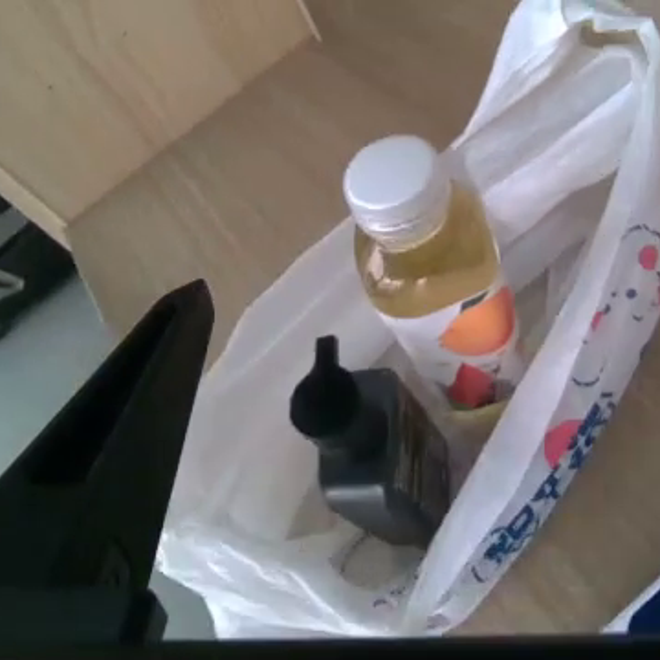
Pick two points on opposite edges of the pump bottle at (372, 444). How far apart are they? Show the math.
Actual size ≈ 6.4 cm
Edge pixels: (336, 512), (405, 385)
Size in pixels = √((405 − 336)² + (512 − 385)²) = 145 px
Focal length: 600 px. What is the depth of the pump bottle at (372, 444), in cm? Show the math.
Depth = focal length × actual size / size in pixels = 600 × 6.4 / 145 = 26.5 cm
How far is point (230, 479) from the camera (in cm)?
30.9
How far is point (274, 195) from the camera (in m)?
0.523
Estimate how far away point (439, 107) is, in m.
0.519
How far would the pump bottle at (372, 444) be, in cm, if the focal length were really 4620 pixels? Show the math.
Depth = focal length × actual size / size in pixels = 4620 × 6.4 / 145 = 203.9 cm
